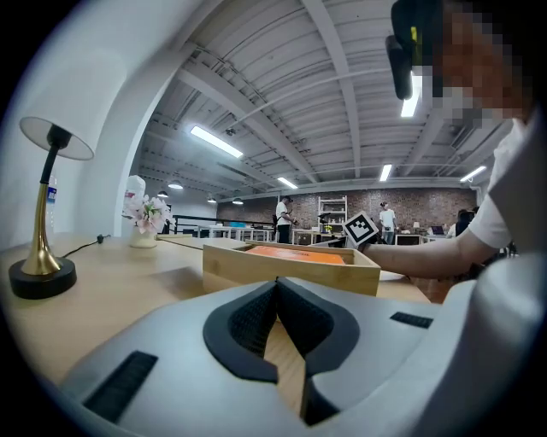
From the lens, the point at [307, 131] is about 2.45 metres away.
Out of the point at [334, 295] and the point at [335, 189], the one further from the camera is the point at [335, 189].
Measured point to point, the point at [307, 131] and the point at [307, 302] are 3.11 metres apart.
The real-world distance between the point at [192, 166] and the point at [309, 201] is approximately 4.35 metres.
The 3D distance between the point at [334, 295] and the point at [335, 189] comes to 4.75 metres.
